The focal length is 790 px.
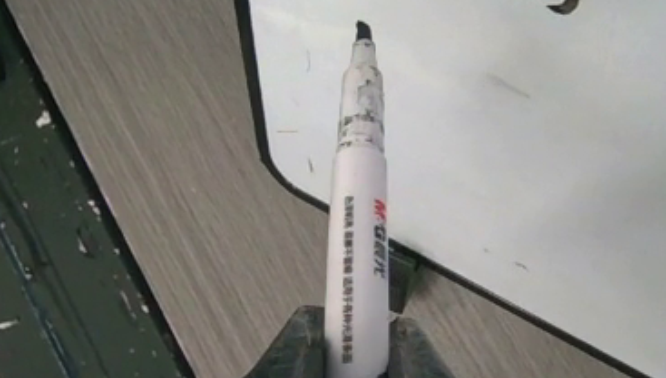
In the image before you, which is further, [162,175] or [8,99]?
[8,99]

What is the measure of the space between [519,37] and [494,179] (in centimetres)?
6.9

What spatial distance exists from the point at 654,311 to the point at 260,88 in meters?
0.172

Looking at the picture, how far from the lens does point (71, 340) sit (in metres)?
0.416

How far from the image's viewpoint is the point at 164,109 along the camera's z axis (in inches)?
15.65

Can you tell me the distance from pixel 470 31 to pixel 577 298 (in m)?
0.122

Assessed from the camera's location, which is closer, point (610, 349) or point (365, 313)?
point (365, 313)

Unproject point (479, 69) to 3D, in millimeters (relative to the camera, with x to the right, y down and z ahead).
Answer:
(47, -37, 249)

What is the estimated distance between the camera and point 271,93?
0.315 metres

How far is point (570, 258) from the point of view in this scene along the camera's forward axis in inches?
11.26

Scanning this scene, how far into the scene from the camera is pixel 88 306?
412 mm

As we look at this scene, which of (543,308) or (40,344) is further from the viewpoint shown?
(40,344)

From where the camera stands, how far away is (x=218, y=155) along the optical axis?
38.6 cm

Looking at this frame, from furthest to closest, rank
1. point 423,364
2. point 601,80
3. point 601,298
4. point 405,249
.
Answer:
point 405,249 > point 601,298 > point 601,80 > point 423,364

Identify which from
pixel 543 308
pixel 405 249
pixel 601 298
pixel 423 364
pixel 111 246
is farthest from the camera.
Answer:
pixel 111 246

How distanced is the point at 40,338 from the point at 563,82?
0.314m

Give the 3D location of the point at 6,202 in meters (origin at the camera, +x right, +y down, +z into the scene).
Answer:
(-0.175, 0.008, 0.432)

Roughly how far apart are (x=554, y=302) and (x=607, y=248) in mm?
49

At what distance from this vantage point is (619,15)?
8.04 inches

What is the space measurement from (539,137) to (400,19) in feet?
0.194

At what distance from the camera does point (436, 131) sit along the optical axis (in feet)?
0.933

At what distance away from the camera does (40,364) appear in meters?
0.421

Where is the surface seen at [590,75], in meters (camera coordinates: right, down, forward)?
(0.074, -0.032, 0.224)
